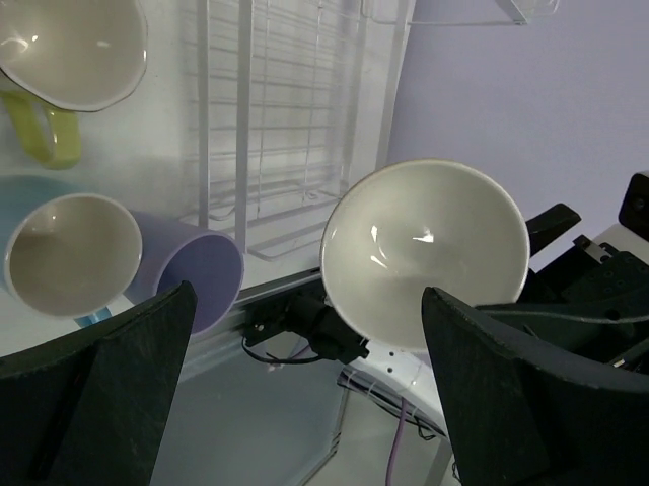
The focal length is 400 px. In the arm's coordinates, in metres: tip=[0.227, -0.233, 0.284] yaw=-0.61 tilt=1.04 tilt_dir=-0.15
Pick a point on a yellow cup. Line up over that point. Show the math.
Yellow cup: at (55, 147)
Where the gripper would land: (66, 196)
Offset right in the image ≈ 0.000 m
Offset up in the image ≈ 0.030 m
Image right, in the arm's axes = (cos(yaw), sin(yaw)) = (cos(-0.61), sin(-0.61)) = (0.820, -0.573)
Image up, in the arm's axes = (-sin(yaw), cos(yaw)) = (0.573, 0.820)
Move = offset right × image right + offset up × image up = 0.000 × (0.820, -0.573) + 0.030 × (0.573, 0.820) = (0.017, 0.025) m
New position = tip + move = (0.227, -0.233) + (0.017, 0.025) = (0.244, -0.208) m
Distance to move = √(0.017² + 0.025²) = 0.030 m
Lined up before the move (within 0.02 m)? 0.030 ≥ 0.02, so no
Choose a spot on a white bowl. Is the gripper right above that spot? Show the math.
White bowl: at (420, 225)
Where the gripper would land: (66, 196)
Offset right in the image ≈ 0.120 m
Offset up in the image ≈ -0.018 m
Image right, in the arm's axes = (cos(yaw), sin(yaw)) = (cos(-0.61), sin(-0.61)) = (0.820, -0.573)
Image up, in the arm's axes = (-sin(yaw), cos(yaw)) = (0.573, 0.820)
Move = offset right × image right + offset up × image up = 0.120 × (0.820, -0.573) + (-0.018) × (0.573, 0.820) = (0.088, -0.084) m
New position = tip + move = (0.227, -0.233) + (0.088, -0.084) = (0.315, -0.317) m
Distance to move = √(0.088² + (-0.084)²) = 0.122 m
Lined up (within 0.02 m)? 0.122 ≥ 0.02, so no
